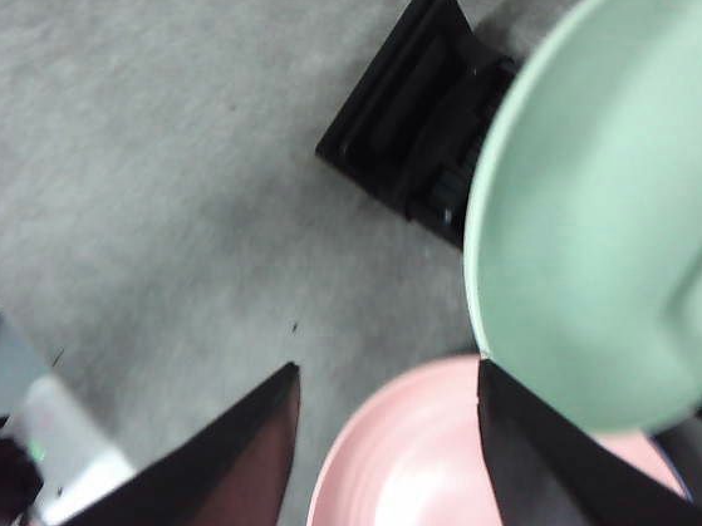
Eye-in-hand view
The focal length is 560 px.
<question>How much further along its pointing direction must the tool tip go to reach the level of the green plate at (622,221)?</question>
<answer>13.4 centimeters</answer>
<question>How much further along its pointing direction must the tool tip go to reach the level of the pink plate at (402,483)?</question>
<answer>15.6 centimeters</answer>
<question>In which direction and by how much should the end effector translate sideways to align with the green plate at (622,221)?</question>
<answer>10.4 centimeters to the right</answer>
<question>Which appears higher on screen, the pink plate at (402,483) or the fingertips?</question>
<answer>the fingertips</answer>
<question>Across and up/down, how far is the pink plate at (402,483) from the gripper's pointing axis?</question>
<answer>0.9 centimeters to the right / 18.0 centimeters down</answer>
